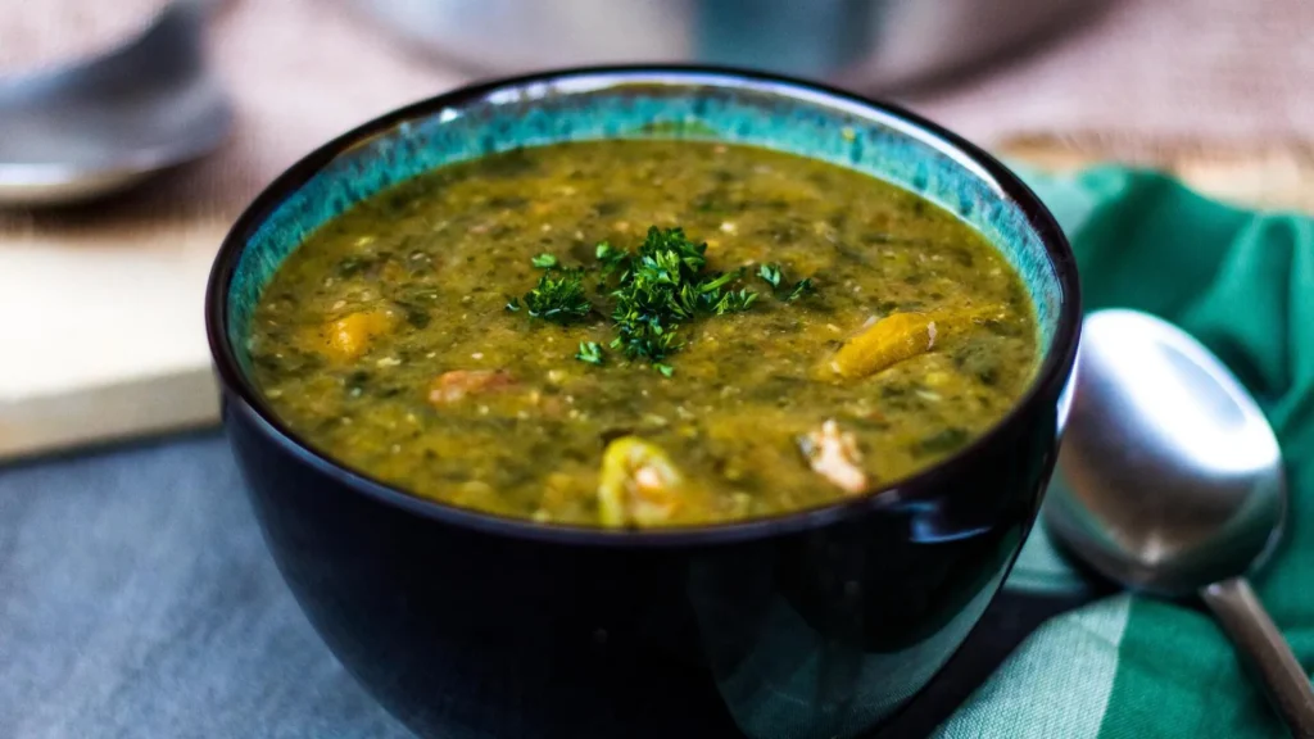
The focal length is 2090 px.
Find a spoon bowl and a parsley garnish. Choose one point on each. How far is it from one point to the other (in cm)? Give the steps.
Spoon bowl: pixel (1164, 461), depth: about 35.9 cm
Parsley garnish: pixel (648, 295), depth: about 31.1 cm
Difference across the image: about 9.3 cm
Depth difference = 35.9 - 31.1 = 4.8 cm
Total distance = sqrt(difference across the image^2 + depth difference^2) = sqrt(9.3^2 + 4.8^2) = 10.5 cm
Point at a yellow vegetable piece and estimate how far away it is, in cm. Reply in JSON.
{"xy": [900, 339], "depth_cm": 30.4}
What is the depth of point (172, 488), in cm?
36.5
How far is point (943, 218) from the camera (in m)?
0.337
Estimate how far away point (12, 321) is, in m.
0.394
